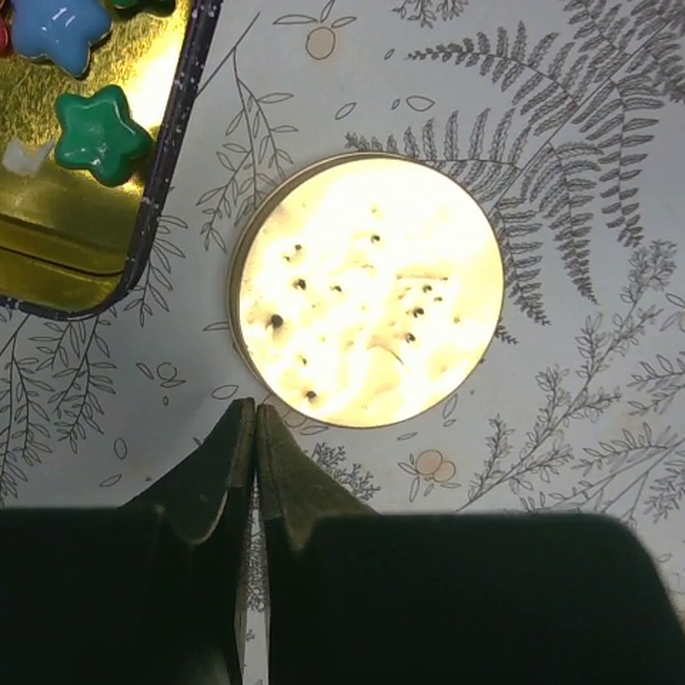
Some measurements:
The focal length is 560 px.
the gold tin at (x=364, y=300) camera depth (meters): 0.166
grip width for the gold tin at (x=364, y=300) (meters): 0.083
